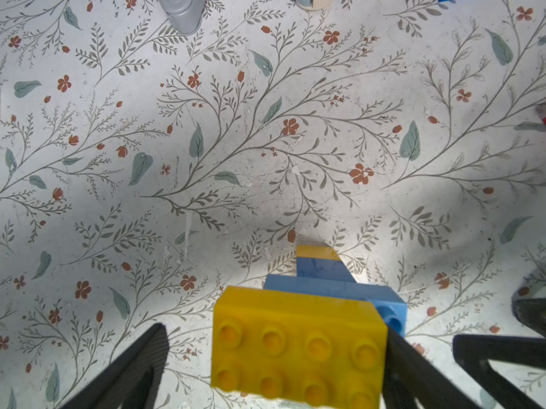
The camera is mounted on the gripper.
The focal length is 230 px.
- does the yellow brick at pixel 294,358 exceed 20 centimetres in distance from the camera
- no
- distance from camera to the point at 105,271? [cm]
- 21.5 centimetres
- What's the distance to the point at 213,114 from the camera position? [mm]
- 222 millimetres
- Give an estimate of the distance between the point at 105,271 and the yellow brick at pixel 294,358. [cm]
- 21.5 centimetres
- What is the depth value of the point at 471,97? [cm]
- 20.5 centimetres
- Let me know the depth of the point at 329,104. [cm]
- 21.4 centimetres
